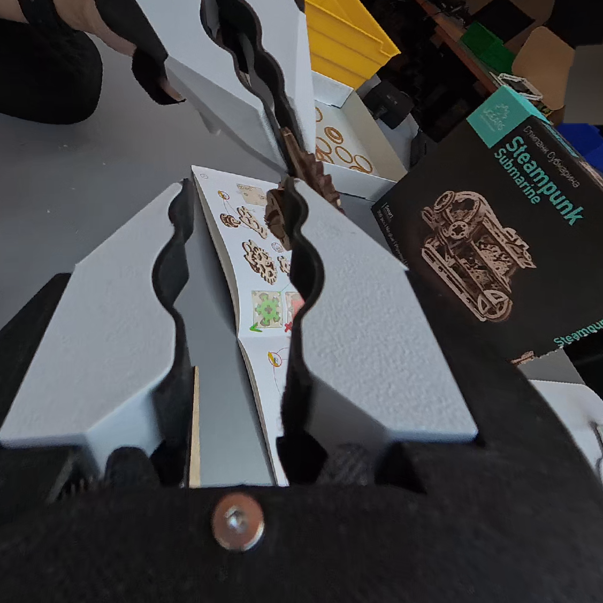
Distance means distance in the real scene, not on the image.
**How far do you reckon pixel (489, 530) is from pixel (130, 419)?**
5.0 centimetres

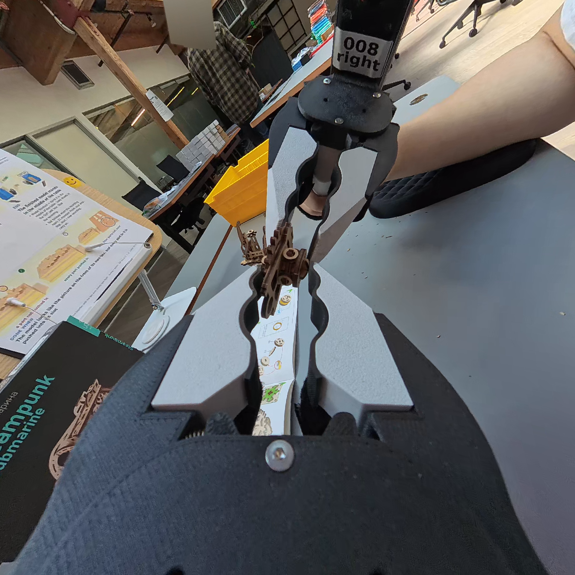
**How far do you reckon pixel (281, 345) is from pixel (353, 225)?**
21.4 centimetres

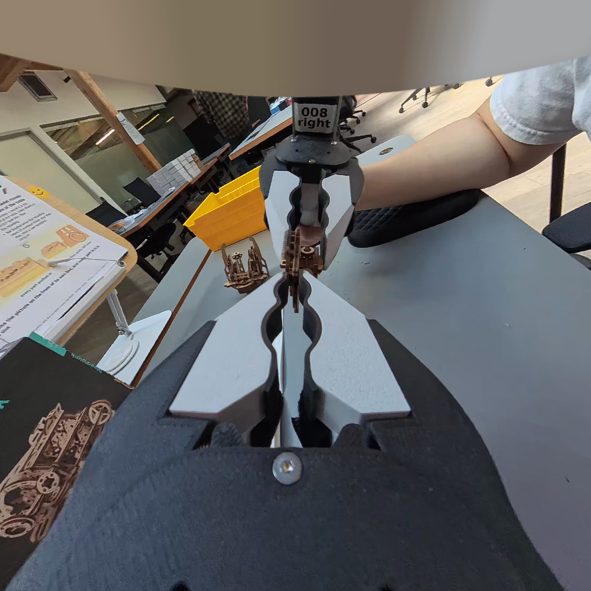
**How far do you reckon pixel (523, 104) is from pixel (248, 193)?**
45.5 centimetres

